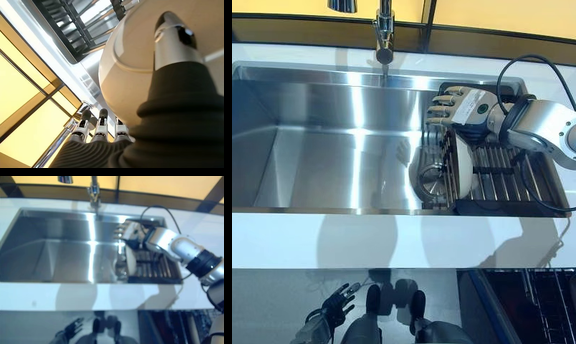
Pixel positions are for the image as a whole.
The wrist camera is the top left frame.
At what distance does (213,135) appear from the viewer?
1.58 inches

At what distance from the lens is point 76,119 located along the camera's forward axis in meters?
0.376

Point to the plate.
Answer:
(132, 70)

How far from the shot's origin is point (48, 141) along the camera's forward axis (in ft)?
1.192

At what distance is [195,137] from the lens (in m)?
0.041
